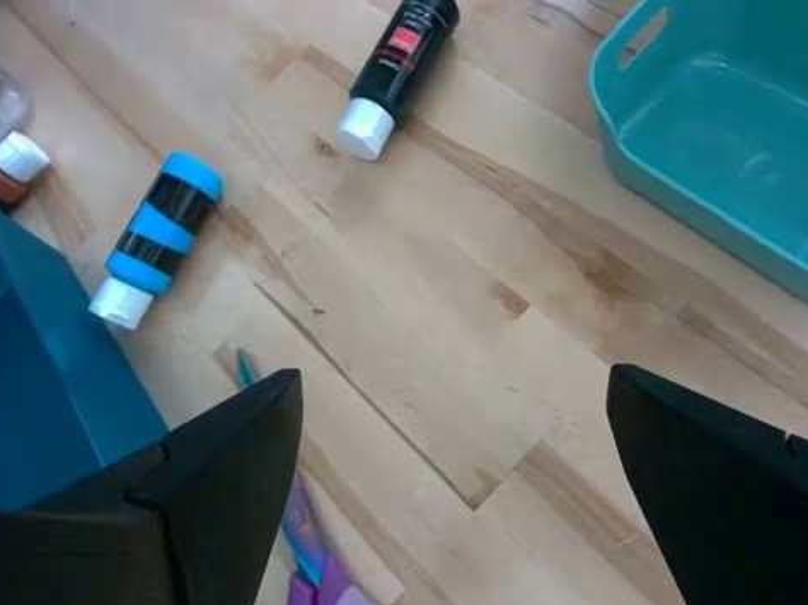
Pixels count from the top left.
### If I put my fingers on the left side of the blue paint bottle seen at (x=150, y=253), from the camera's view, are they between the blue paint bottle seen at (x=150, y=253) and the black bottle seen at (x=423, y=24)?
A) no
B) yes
A

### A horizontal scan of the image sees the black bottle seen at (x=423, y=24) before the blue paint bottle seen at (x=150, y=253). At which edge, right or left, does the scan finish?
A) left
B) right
A

